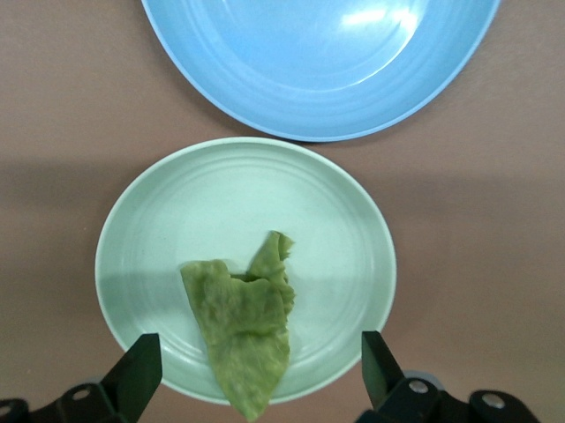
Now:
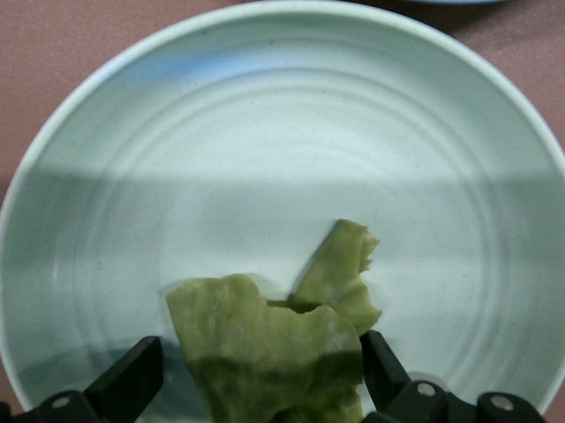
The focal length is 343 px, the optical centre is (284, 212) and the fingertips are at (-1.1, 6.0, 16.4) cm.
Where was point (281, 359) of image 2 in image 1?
[238, 305]
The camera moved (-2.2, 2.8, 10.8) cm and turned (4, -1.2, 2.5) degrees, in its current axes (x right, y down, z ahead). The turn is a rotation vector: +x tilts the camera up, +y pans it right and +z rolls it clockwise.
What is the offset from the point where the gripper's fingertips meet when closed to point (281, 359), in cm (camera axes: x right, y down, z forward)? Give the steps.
Match in image 1: (238, 305)
Lens distortion: small
Corrected for the turn = (238, 305) rotated by (-4, 1.2, -2.5) degrees = (249, 333)
Parallax in x = 249 - 281 = -32 px
Pixels from centre = 249 - 284 = -35 px
Depth = (focal length · move right - pixels from centre · move ahead) / parallax = (343 · (-2.2) - (-35) · 10.8) / (-32) = (-754.6 - (-378)) / (-32) = -376.6 / (-32) = 11.8 cm
Right of the camera = (x - centre x) · depth / focal length = (281 - 284) · 11.8 / 343 = -0.1 cm
Down from the camera = (y - centre y) · depth / focal length = (359 - 212) · 11.8 / 343 = 5.1 cm
Offset = (right, down, depth) - fingertips = (-0.1, 5.1, 11.8) - (-1.1, 6.0, 16.4) = (1.0, -0.9, -4.6) cm
Is that point where the fingertips would close? maybe
